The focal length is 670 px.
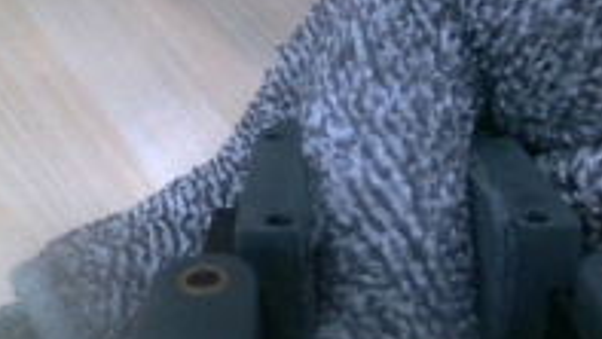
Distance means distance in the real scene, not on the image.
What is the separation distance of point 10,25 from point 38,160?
0.042 meters

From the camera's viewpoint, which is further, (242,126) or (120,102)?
(120,102)

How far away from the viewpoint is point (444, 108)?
8.1 centimetres

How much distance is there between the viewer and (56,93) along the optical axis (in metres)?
0.159

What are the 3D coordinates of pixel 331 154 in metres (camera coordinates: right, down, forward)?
(0.004, -0.002, 0.083)

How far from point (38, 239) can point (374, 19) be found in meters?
0.096

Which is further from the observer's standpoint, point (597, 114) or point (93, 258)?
point (93, 258)

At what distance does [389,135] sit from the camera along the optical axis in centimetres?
8.1

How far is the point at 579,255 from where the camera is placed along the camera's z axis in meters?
0.068

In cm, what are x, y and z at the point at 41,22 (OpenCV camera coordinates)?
(-6.6, -3.7, 16.8)

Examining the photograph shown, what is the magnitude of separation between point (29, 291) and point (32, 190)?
47mm

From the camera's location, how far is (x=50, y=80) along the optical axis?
16.0 centimetres

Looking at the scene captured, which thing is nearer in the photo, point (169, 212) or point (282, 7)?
point (169, 212)

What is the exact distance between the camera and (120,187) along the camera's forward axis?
0.473 feet

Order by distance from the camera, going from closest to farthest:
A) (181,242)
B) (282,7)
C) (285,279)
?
(285,279), (181,242), (282,7)

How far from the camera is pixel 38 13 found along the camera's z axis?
169 millimetres

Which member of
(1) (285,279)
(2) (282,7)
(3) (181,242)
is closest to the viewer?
(1) (285,279)

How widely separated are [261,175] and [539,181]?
3.3 cm

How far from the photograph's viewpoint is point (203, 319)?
6.2 centimetres

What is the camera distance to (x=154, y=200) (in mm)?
111

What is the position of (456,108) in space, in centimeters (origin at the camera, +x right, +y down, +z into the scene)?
(1.9, -0.8, 8.1)

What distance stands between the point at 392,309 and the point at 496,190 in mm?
18

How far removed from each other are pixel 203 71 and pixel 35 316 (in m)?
0.064
